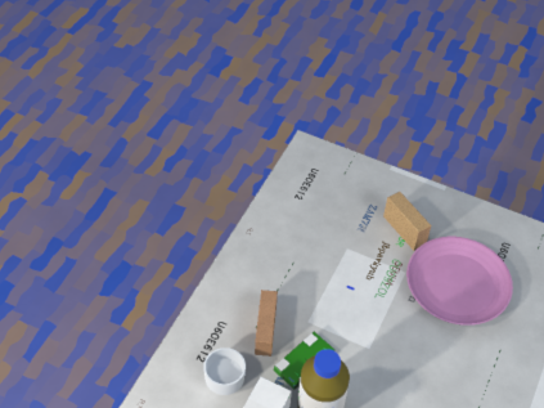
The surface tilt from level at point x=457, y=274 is 0 degrees.
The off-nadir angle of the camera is 38 degrees.
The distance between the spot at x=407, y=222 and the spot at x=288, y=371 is 0.27 m.
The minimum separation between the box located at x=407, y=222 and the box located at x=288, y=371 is 0.20 m.
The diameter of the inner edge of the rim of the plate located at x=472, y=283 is 0.14 m.
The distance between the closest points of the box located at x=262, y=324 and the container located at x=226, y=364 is 0.02 m.
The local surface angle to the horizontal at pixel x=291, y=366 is 0 degrees.
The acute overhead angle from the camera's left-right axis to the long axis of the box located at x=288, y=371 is 45 degrees.
